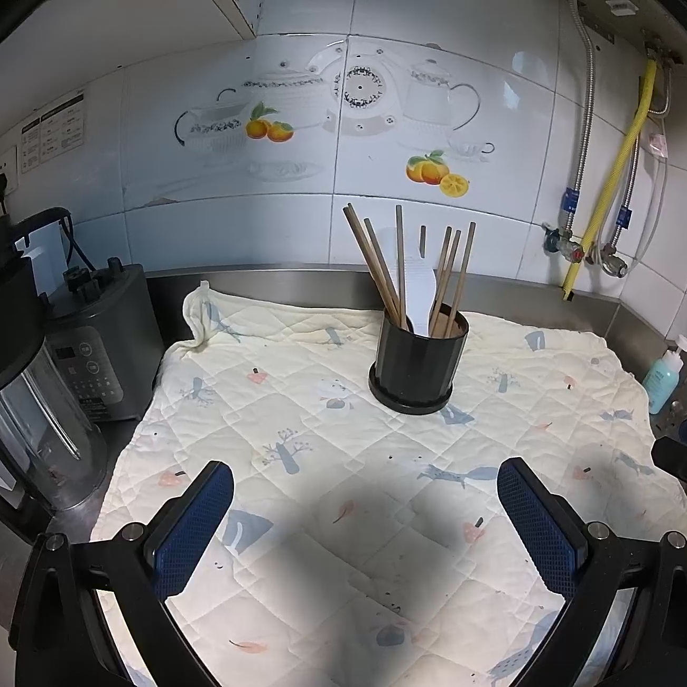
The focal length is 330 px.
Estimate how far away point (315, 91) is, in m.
0.309
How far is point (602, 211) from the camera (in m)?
0.409
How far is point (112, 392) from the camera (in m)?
0.298
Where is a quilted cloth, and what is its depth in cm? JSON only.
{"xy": [367, 556], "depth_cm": 25.0}
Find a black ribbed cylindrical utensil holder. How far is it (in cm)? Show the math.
Pixel: (411, 375)
Endpoints: (377, 348), (455, 369)
Size in pixels = √((455 − 377)² + (369 − 348)²) = 81 px
Physical size ≈ 9.6 cm
Depth = focal length × physical size ÷ size in pixels = 330 × 9.6 ÷ 81 = 39.1 cm
